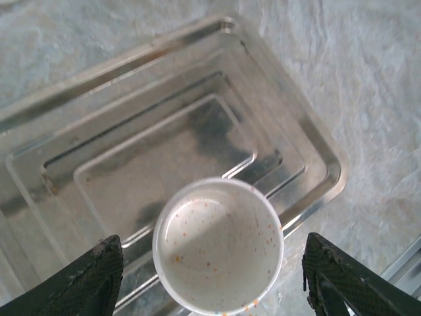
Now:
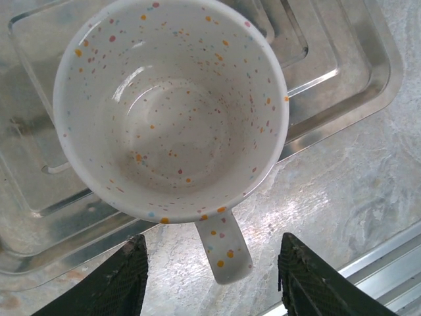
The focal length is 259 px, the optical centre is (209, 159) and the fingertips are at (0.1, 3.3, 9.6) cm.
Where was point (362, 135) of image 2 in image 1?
[331, 211]
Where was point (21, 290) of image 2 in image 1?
out of view
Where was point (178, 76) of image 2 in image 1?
[199, 196]
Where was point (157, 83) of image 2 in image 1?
[184, 201]
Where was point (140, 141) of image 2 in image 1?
[177, 246]
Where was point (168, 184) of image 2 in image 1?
[201, 276]
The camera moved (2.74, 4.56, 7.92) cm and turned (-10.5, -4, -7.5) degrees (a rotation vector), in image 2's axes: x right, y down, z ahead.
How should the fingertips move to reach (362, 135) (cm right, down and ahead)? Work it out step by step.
Match in image 1: (331, 211)
Lens distortion: small
Corrected for the turn = (331, 211) rotated by (10.5, 4, 7.5) degrees = (345, 181)
Parallax in y = 181 − 135 = 46 px
Pixels from centre = 181 − 159 = 22 px
Depth = (focal length × move down − pixels from centre × move ahead) / parallax = (259 × 4.56 − 22 × 7.92) / 46 = (1181.04 − 174.24) / 46 = 1006.8 / 46 = 21.9 cm
Right of the camera = (x − centre x) × depth / focal length = (362 − 209) × 21.9 / 259 = 12.9 cm
Down from the camera = (y − centre y) × depth / focal length = (135 − 159) × 21.9 / 259 = -2.0 cm
Offset = (right, down, depth) − fingertips = (12.9, -2.0, 21.9) − (0.1, 3.3, 9.6) = (12.8, -5.3, 12.3) cm
Would the fingertips close on that exact spot? no
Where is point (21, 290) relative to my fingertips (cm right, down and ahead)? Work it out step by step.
Match in image 1: out of view, so can't triangulate
Depth by eye ≈ 17.1 cm
Right of the camera ≈ -12.6 cm
Down from the camera ≈ 8.8 cm
Offset = (right, down, depth) − fingertips = (-12.6, 8.8, 17.1) − (0.1, 3.3, 9.6) = (-12.7, 5.5, 7.5) cm
Would the fingertips close on that exact spot? no
